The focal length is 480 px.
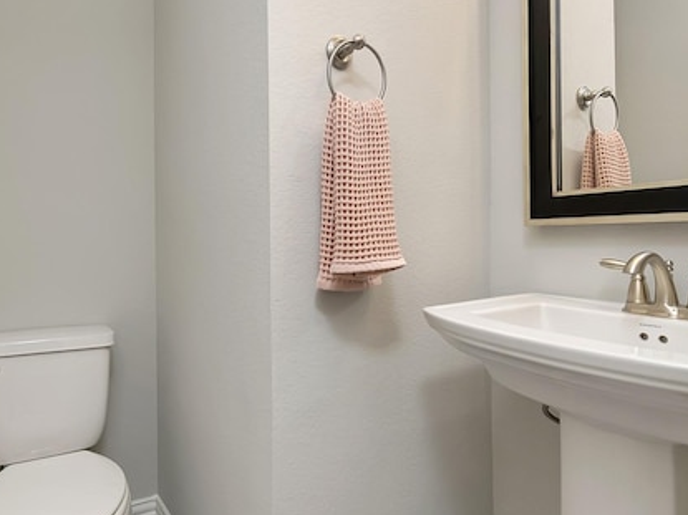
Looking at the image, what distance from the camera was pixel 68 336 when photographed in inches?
57.1

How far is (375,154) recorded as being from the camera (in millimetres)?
1017

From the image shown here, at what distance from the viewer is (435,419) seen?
4.16 feet

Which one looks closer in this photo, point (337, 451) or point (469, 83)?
point (337, 451)

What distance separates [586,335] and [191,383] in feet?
3.42

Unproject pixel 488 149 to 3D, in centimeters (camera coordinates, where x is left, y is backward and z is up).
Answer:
(-39, -137, 30)

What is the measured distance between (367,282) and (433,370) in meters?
0.37

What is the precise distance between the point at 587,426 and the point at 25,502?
4.25 feet

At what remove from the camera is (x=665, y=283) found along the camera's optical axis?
3.24ft

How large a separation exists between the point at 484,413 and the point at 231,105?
41.7 inches

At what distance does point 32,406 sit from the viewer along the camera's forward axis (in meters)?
1.37

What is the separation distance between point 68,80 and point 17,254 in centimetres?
64

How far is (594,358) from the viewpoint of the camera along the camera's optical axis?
0.70m

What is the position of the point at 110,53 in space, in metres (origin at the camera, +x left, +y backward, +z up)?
(0.87, -1.64, 0.76)

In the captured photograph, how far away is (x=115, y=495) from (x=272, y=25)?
1.20 meters

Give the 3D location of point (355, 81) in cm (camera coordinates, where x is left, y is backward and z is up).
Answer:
(-2, -108, 40)

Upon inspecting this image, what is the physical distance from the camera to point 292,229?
1.01 metres

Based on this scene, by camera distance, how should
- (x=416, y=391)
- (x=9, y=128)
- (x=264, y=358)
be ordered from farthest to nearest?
(x=9, y=128) > (x=416, y=391) > (x=264, y=358)

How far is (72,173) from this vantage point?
1.59 m

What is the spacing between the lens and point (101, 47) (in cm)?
162

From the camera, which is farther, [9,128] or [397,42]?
[9,128]

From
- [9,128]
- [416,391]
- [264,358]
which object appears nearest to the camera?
[264,358]

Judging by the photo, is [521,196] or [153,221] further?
[153,221]
